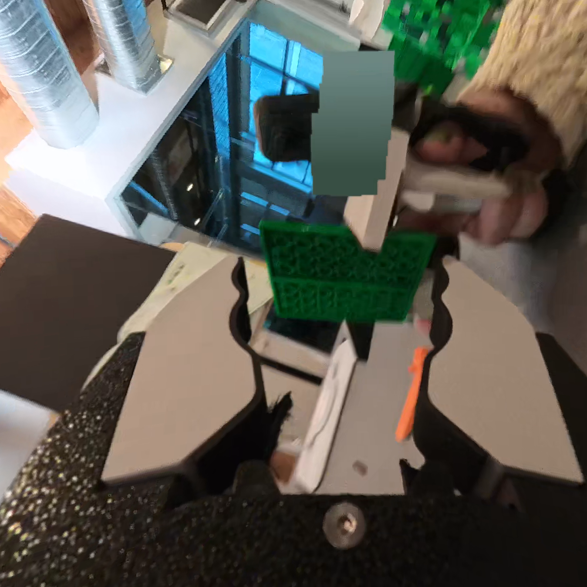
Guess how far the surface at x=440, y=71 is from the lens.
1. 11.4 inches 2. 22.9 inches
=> 2
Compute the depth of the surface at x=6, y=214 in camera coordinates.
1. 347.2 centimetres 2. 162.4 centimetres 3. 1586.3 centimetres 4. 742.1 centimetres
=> 1
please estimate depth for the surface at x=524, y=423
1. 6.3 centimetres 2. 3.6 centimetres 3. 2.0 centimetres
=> 1
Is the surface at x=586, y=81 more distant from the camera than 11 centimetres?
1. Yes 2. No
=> 1
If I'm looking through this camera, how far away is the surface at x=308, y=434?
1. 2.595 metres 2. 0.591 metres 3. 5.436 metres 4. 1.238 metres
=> 2
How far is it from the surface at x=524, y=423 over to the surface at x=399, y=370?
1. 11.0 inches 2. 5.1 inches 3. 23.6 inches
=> 1
